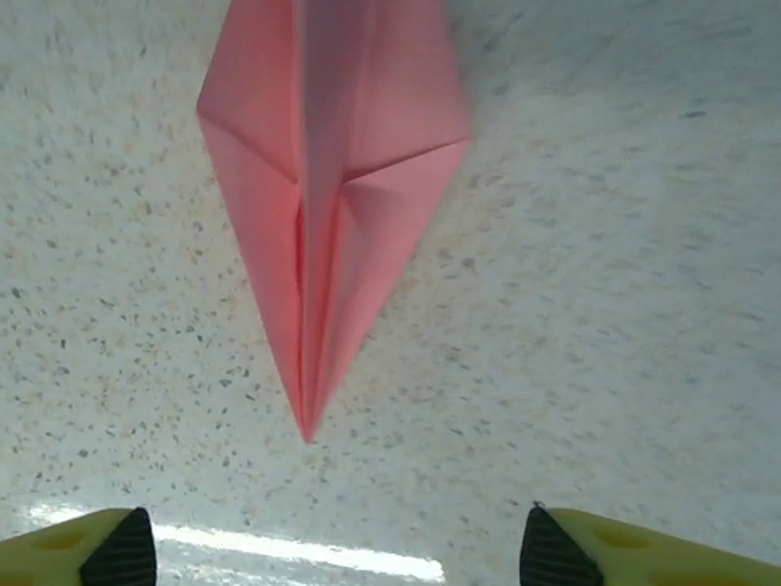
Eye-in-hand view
Query: Along the gripper's axis, how far is the paper plane ahead of the jaws? [cm]
Result: 17.2 cm
Query: Please check if the fingers are aligned to the paper plane within 0.7 cm.
Result: nope
